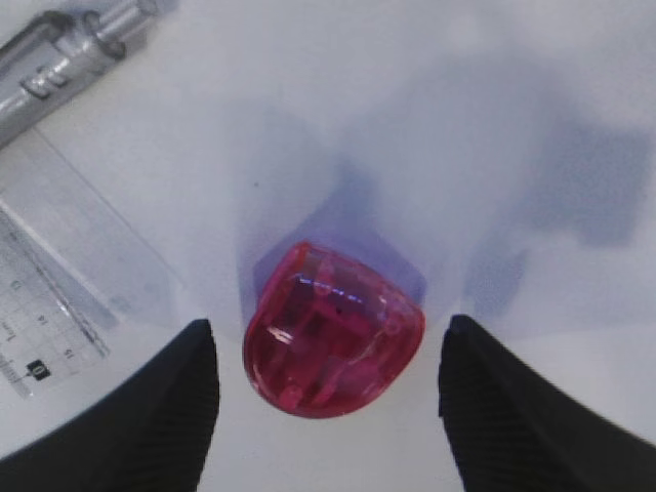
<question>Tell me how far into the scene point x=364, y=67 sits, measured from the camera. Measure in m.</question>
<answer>It's roughly 0.105 meters from the lens.</answer>
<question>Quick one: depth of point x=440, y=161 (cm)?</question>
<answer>Roughly 11.2 centimeters.</answer>
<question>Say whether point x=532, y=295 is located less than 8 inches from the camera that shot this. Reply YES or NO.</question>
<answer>YES</answer>
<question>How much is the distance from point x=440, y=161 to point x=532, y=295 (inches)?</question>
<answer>Estimated: 1.7 inches.</answer>
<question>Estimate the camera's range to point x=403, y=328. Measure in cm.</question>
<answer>Depth: 11.7 centimeters.</answer>
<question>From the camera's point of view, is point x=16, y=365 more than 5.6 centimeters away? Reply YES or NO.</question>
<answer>YES</answer>
